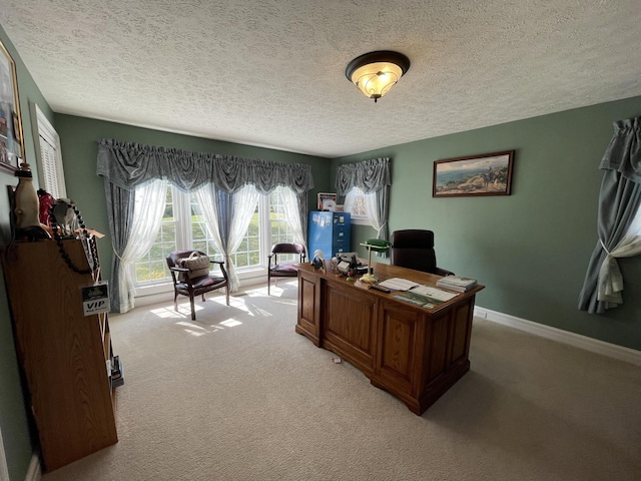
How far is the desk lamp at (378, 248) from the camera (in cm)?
212.4
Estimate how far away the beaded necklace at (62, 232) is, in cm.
136.5
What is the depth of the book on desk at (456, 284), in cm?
202.7
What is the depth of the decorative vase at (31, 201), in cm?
127.4
